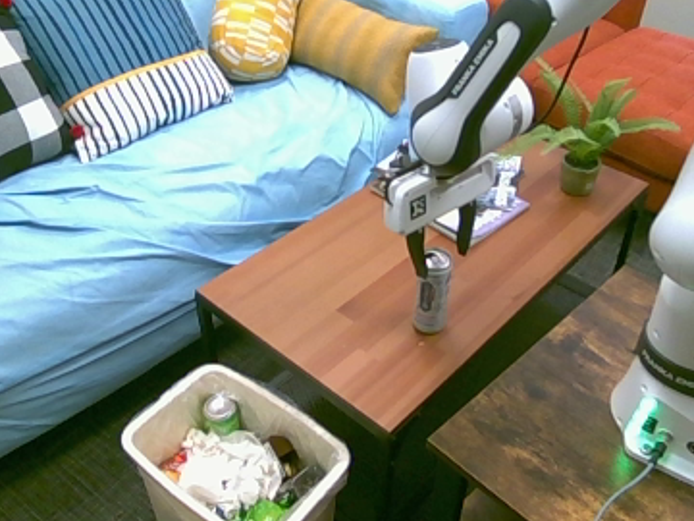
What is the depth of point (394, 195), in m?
1.054
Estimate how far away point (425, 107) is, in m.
0.915
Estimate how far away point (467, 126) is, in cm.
88.2
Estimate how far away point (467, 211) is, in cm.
115.7
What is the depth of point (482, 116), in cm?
87.4
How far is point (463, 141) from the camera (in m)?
0.893
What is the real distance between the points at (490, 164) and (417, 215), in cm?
15.0
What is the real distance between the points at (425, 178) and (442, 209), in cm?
6.7
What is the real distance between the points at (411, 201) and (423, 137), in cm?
16.1
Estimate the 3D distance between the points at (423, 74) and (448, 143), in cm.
14.0
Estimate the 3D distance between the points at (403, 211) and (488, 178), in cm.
17.3
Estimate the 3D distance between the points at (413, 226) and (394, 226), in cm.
2.9
